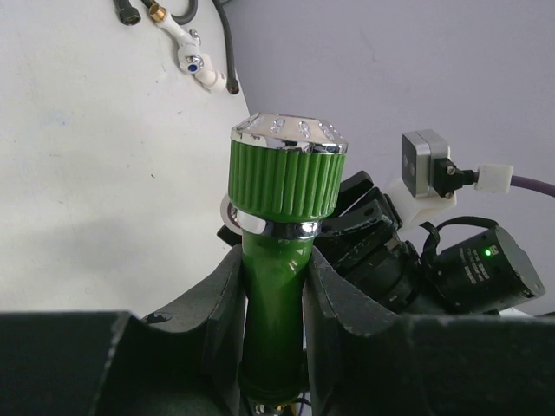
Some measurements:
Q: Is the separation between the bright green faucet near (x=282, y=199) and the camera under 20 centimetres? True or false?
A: true
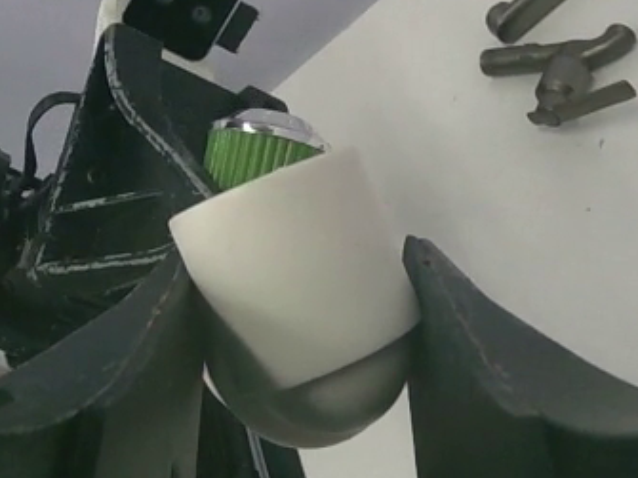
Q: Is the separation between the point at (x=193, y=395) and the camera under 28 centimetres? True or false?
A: true
